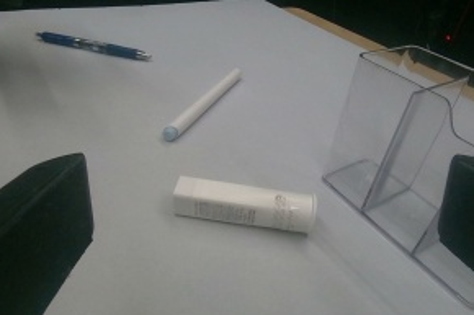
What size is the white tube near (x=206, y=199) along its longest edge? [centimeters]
9
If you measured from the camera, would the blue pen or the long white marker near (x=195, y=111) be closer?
long white marker
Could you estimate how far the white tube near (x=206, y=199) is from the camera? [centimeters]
22
